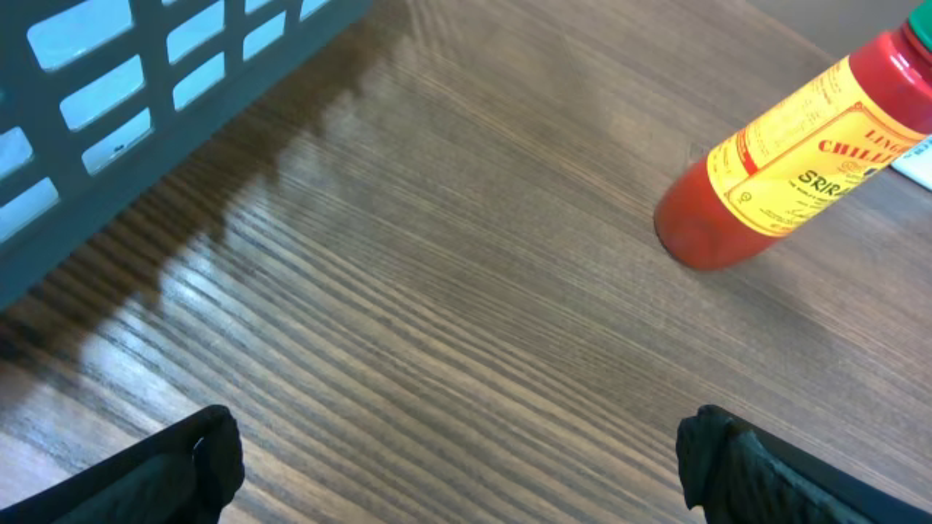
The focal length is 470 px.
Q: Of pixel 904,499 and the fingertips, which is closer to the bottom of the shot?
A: Pixel 904,499
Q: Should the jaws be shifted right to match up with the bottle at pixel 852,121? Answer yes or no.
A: Yes
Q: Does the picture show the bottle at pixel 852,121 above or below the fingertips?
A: Above
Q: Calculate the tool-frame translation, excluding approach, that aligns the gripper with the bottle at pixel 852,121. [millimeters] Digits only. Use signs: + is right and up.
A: 158, 40
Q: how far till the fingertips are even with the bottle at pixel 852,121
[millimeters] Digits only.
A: 128
